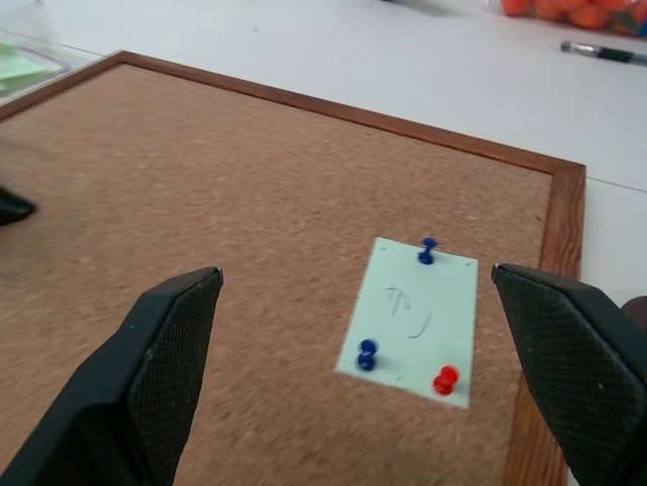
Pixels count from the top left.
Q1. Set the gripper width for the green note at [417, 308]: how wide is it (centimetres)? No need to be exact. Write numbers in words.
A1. Five centimetres

